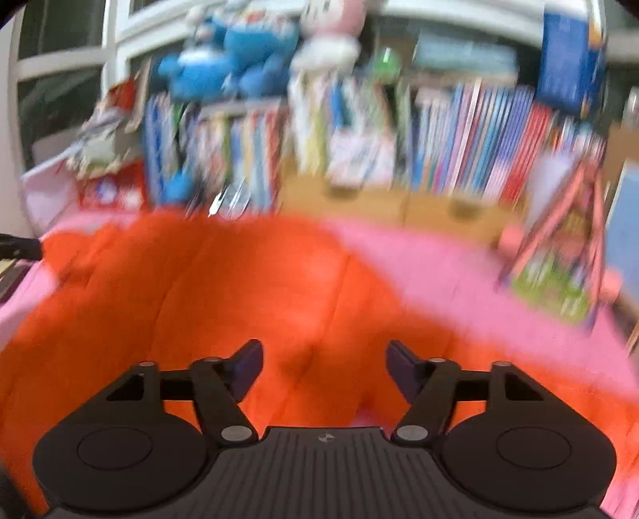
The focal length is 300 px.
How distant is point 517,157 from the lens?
1.471ft

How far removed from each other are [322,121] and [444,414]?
1.968ft

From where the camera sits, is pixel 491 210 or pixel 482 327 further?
pixel 491 210

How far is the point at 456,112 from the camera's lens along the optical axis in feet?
1.43

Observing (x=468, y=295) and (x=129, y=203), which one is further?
(x=129, y=203)

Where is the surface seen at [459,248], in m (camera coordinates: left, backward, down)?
(-0.241, -0.504, -0.051)

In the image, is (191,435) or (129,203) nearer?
(191,435)

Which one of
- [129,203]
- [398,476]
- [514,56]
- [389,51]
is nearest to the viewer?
[398,476]

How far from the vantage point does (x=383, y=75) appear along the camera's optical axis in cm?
47.6

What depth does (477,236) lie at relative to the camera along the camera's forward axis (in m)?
0.51

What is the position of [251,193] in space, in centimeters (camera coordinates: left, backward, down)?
(16.7, -63.7, -18.5)

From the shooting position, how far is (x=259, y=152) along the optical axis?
1.920ft

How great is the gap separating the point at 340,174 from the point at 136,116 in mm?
516

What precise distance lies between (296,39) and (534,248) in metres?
0.60

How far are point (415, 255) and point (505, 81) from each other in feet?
1.29

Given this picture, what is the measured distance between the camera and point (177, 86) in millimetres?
507

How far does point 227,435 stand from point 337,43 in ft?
2.13

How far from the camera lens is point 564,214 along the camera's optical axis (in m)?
0.30

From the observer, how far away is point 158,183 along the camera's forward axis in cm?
62.7

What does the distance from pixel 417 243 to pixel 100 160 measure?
758 millimetres

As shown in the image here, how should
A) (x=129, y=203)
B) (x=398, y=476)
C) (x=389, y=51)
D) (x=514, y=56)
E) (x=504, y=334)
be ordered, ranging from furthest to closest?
(x=129, y=203) → (x=389, y=51) → (x=514, y=56) → (x=504, y=334) → (x=398, y=476)

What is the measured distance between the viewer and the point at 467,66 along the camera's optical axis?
16.44 inches

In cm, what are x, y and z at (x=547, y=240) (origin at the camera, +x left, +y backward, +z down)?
(-31.3, -33.6, -5.0)
